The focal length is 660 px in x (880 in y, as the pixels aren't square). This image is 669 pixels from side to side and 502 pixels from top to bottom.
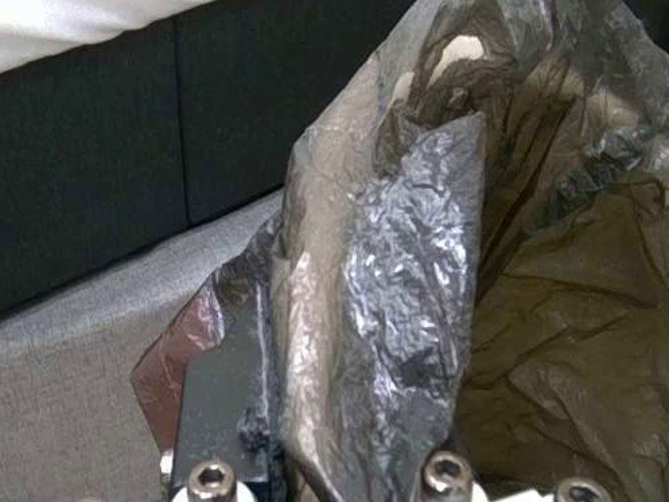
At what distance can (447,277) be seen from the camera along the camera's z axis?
12.5 centimetres

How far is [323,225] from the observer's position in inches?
5.23

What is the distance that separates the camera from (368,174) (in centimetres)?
14.0

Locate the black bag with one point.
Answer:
(531, 240)

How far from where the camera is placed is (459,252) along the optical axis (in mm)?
128

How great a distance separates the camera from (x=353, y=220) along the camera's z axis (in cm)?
13.3

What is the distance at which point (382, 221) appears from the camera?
131mm
